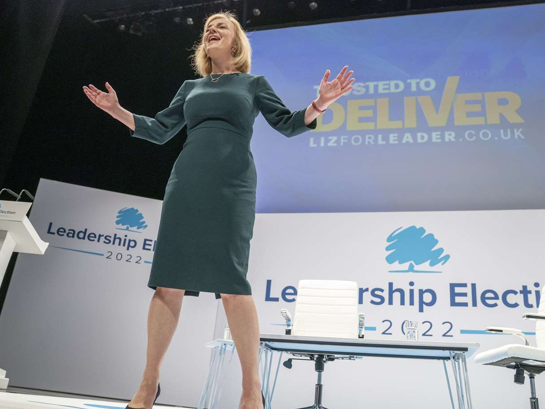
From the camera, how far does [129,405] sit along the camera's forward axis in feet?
4.97

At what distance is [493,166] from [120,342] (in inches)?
152

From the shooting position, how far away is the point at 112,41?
20.1 ft

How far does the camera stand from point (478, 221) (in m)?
4.58

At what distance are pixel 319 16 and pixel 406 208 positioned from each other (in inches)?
98.4

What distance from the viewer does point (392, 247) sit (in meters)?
4.72

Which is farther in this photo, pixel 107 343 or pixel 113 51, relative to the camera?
pixel 113 51

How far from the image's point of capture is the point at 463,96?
4960 millimetres

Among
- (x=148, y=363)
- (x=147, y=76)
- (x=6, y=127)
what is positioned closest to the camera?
(x=148, y=363)

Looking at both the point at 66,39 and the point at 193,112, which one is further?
the point at 66,39

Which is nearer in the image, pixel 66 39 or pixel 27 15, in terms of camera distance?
pixel 27 15

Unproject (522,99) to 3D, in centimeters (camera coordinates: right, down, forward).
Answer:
(235, -98, 482)

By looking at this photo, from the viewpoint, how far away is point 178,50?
6048 mm

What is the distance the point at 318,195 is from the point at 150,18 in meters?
2.95

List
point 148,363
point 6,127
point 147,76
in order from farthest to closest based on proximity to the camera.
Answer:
point 147,76 → point 6,127 → point 148,363

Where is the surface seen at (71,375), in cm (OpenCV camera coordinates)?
(-184, 157, 482)

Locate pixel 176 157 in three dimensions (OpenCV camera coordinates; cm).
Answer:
(-107, -53, 576)

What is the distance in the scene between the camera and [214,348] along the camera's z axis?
12.8 ft

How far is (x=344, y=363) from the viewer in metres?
4.51

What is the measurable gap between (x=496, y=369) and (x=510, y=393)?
201mm

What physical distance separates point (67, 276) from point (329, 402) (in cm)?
276

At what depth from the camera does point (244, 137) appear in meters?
1.75

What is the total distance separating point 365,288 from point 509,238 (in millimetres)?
1318
